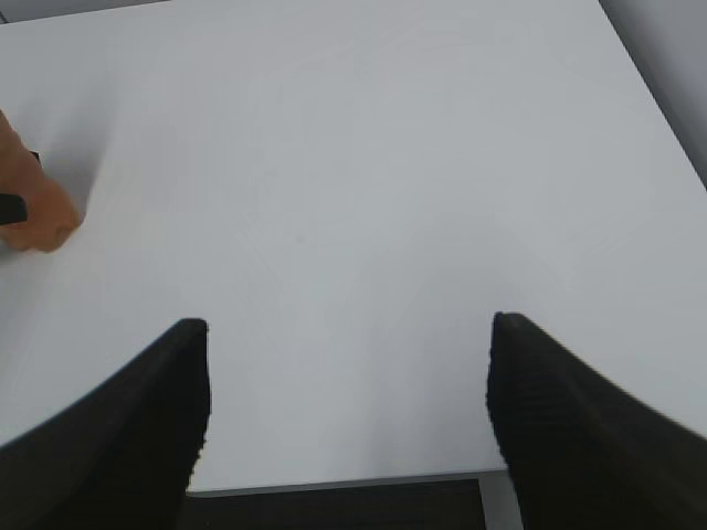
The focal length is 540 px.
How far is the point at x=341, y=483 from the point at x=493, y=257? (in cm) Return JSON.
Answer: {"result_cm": 19.4}
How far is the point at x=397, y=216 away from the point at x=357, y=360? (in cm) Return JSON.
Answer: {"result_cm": 13.0}
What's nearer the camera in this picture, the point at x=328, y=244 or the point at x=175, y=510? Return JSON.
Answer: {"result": "point at x=175, y=510"}
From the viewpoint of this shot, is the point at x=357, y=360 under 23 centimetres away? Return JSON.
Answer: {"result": false}
